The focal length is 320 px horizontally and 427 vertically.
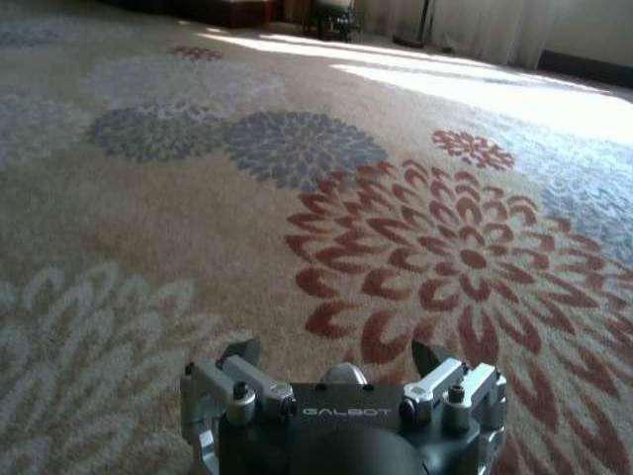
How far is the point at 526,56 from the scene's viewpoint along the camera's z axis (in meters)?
2.082

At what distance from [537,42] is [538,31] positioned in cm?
4.8

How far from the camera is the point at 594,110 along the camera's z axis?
137.1cm

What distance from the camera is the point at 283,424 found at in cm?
12.5

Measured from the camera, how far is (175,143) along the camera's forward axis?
0.632 m

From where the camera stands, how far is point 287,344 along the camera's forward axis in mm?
331

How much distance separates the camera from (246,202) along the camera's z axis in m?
0.515

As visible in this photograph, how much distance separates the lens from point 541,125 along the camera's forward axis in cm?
108.1

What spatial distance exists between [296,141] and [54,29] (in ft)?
3.694

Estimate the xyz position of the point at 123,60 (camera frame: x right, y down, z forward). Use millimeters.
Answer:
(-620, -420, 1003)

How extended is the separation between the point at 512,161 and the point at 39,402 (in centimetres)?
92.7

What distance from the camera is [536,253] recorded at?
50.7 cm

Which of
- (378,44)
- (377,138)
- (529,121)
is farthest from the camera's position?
(378,44)

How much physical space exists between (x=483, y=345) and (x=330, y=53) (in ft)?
4.590

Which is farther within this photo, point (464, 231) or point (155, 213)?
point (464, 231)

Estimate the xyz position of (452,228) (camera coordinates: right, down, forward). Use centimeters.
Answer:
(22.4, -1.4, 53.5)

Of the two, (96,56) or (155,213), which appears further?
(96,56)

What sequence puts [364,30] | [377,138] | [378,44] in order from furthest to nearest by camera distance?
[364,30]
[378,44]
[377,138]

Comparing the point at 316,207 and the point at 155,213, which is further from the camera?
the point at 316,207

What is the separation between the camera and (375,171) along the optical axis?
2.145 ft

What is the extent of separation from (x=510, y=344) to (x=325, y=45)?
1605 mm

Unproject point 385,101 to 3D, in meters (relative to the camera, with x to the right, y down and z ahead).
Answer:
(0.214, -0.336, 1.038)

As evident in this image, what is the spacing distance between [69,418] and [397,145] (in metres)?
0.703
